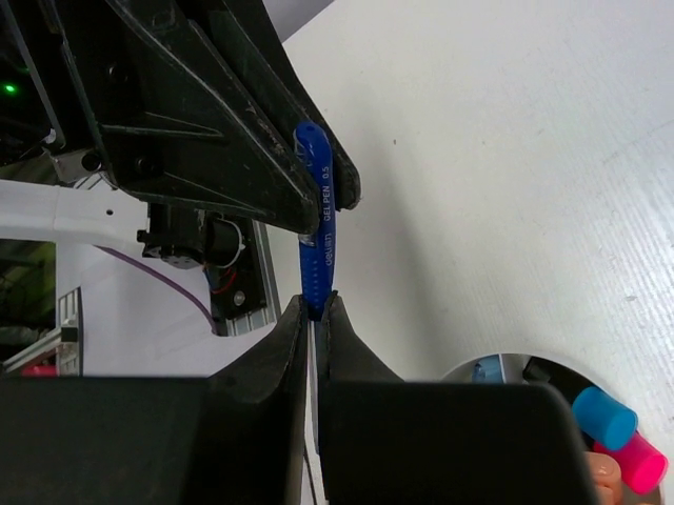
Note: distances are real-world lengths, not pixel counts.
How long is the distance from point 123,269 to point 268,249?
0.360m

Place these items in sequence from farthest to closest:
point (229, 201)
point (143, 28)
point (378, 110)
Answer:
point (378, 110) → point (229, 201) → point (143, 28)

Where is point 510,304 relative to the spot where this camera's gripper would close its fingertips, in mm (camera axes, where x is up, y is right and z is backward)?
(-25, 164, -225)

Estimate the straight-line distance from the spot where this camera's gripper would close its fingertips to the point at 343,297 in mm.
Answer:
328

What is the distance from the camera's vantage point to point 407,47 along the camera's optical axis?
48.6 cm

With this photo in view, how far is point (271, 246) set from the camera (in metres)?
0.555

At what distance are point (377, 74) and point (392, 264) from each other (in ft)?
0.786

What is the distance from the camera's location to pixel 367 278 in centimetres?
46.3

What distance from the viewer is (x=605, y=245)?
0.340 m

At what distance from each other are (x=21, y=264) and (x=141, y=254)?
9.992 feet

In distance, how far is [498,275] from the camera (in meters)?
0.385

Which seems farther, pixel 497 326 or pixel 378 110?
pixel 378 110

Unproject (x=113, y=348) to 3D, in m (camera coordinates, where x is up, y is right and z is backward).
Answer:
(-0.161, -0.400, -0.731)

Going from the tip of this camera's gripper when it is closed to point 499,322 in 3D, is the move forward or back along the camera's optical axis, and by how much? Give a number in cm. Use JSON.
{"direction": "forward", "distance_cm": 22.8}

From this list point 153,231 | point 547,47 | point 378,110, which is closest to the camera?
point 547,47

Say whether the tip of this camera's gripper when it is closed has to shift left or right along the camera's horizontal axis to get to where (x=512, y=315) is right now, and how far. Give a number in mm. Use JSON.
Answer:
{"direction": "right", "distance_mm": 165}

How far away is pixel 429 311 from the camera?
0.416m

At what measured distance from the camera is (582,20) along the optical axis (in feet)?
1.247

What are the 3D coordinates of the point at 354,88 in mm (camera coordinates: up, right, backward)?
(215, 22, -520)

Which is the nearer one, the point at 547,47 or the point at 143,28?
the point at 143,28

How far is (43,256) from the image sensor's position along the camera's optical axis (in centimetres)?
268.0

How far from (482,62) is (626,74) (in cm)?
13.2

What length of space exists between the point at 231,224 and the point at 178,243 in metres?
0.107

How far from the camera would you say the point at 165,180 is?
0.146 m

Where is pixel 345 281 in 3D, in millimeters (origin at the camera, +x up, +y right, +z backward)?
(-26, 10, -477)

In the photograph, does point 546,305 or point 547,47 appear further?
point 547,47

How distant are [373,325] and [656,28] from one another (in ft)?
1.207
